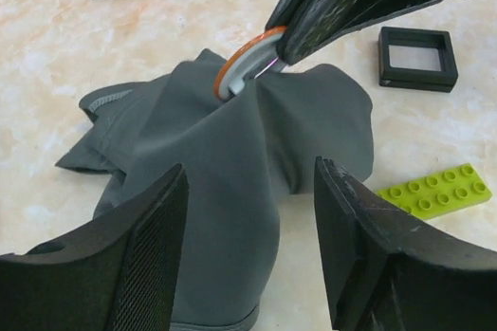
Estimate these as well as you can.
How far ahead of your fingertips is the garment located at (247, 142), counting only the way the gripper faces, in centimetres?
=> 2.1 cm
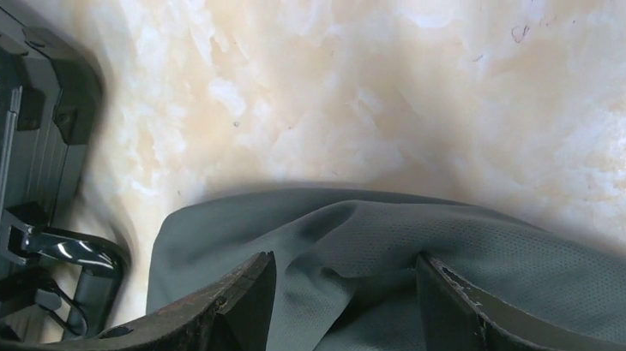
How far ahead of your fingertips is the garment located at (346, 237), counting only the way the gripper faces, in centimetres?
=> 1.3 cm
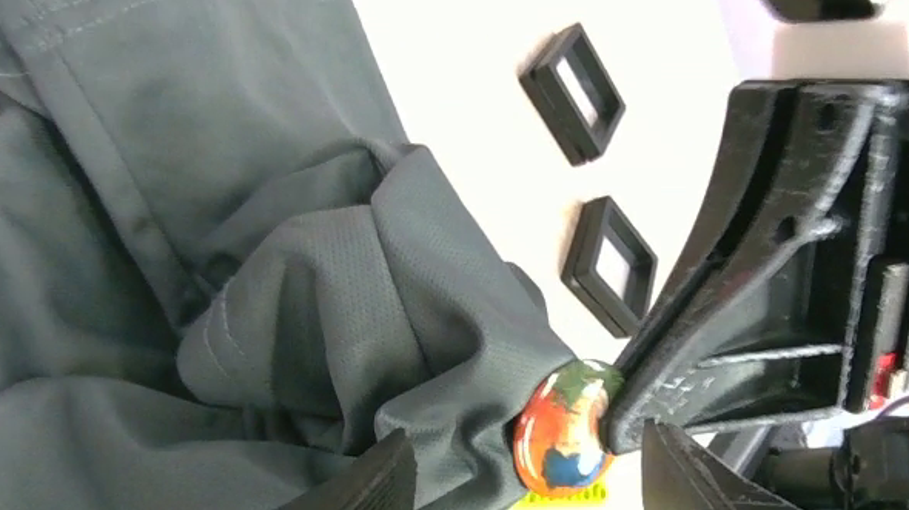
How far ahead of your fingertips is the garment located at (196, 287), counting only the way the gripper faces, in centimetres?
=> 8.2 cm
